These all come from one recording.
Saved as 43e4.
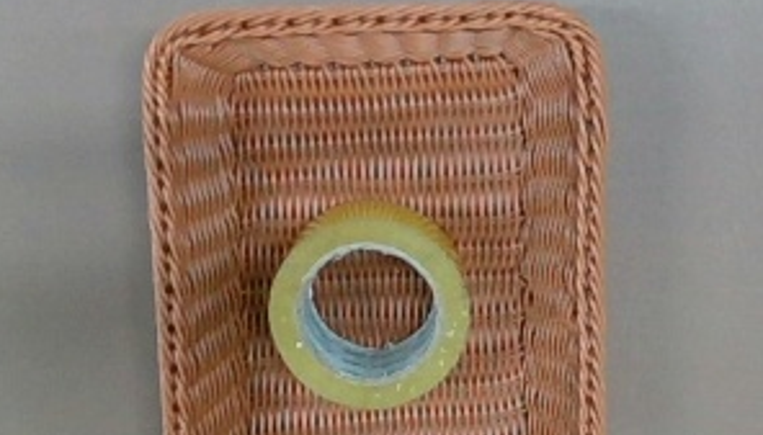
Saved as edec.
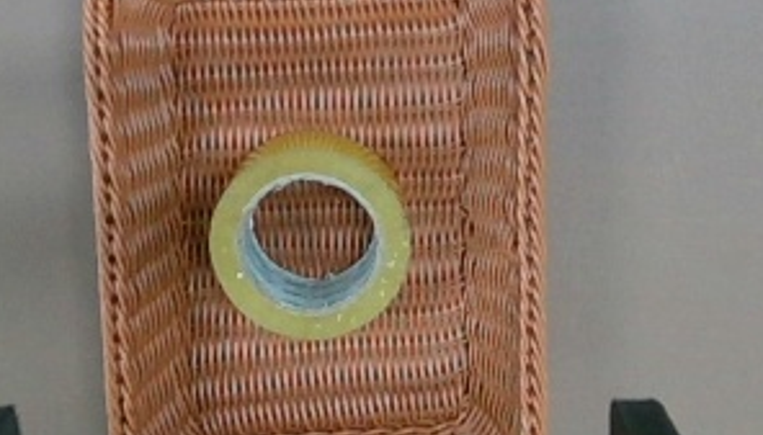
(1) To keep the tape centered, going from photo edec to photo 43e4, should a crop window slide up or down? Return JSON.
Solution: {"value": "down"}
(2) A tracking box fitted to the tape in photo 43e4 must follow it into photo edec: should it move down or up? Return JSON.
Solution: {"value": "up"}
